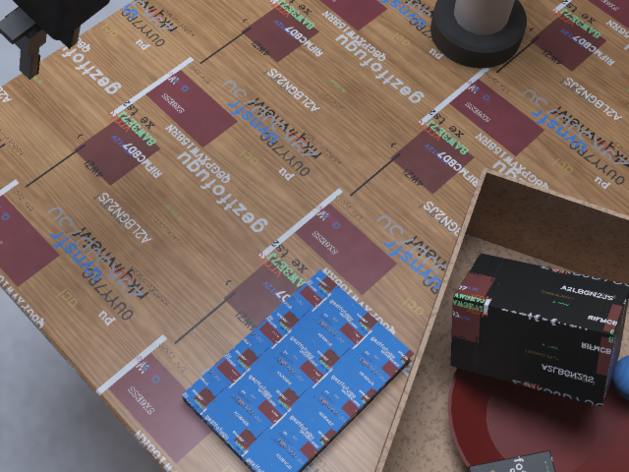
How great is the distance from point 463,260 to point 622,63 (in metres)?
0.333

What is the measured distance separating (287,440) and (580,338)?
0.881 feet

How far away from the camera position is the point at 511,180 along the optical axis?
2.640 feet

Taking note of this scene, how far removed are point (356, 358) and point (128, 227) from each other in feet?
0.894

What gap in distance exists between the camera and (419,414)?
81.9cm

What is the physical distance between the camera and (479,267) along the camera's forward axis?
0.788m

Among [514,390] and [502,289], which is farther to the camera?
[514,390]

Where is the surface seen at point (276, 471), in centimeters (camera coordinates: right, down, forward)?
(-3.3, 20.6, 77.3)

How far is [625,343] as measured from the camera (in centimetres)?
85.9

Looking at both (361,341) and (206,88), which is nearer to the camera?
(361,341)

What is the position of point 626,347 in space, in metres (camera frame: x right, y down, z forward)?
(0.303, 0.108, 0.857)

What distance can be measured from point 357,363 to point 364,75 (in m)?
0.354

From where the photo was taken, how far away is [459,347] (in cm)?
77.8

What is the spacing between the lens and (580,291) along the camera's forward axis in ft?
2.461

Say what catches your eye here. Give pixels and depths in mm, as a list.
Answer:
- box [539,327]: 728 mm

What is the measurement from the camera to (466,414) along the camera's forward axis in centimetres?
80.5

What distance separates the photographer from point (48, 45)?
191.8 cm

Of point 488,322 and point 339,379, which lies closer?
point 488,322
